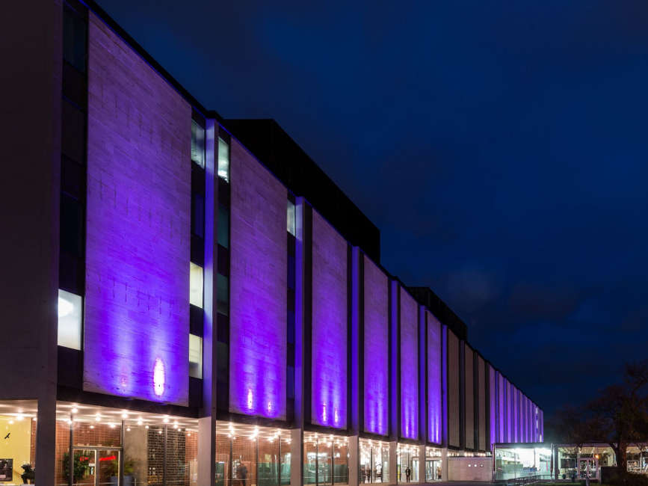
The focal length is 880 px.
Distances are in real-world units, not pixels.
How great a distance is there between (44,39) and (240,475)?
25899 millimetres

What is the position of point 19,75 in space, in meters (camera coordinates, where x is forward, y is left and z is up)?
(28.93, 10.13, 5.57)

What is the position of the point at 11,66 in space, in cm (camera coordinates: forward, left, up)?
(2906, 1042, 587)

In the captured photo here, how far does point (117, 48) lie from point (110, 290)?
9286 millimetres

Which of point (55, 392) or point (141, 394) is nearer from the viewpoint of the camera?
point (55, 392)

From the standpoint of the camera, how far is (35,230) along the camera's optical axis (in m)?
28.0

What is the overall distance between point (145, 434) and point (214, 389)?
3.97 meters

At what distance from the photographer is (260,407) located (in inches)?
1818

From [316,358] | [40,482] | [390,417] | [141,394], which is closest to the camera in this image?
[40,482]

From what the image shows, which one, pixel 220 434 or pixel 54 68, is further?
pixel 220 434

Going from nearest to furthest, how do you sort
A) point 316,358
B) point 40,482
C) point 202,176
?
point 40,482 → point 202,176 → point 316,358

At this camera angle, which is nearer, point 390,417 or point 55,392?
point 55,392

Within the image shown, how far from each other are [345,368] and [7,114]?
126 ft

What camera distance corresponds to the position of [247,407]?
44186 millimetres

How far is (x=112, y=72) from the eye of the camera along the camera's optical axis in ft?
107

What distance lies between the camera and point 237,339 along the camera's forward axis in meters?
43.3

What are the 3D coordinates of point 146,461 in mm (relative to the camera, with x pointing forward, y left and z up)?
(37117, 7559, -9289)

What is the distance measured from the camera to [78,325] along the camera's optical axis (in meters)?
29.6

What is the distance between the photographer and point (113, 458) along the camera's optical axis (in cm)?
3495

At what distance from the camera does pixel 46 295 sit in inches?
1089

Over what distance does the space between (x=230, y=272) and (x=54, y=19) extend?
17131 millimetres

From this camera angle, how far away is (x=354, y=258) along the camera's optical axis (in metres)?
66.7

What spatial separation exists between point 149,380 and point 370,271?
3883 centimetres
